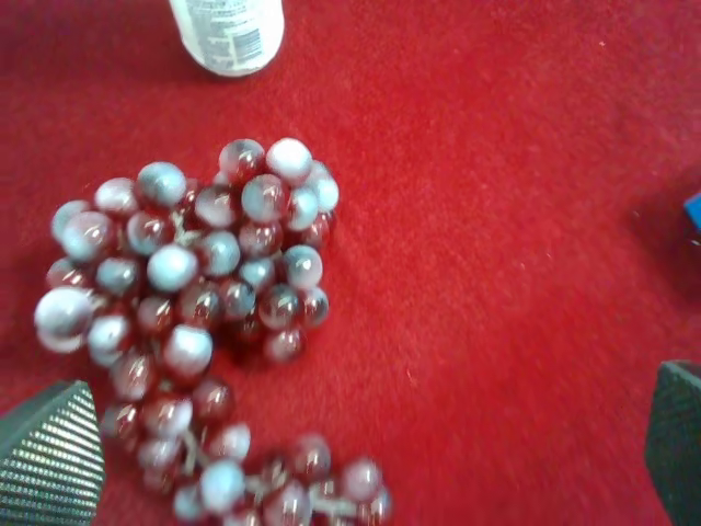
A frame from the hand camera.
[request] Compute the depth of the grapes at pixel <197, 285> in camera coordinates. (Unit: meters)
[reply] 0.264 meters.
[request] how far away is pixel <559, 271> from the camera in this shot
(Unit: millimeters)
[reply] 321 millimeters.
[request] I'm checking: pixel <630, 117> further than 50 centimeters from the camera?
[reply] No.
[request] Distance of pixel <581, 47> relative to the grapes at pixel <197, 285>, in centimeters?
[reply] 24.0 centimeters.
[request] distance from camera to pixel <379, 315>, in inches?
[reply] 12.2 inches.
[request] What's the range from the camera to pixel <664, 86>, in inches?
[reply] 14.0 inches.
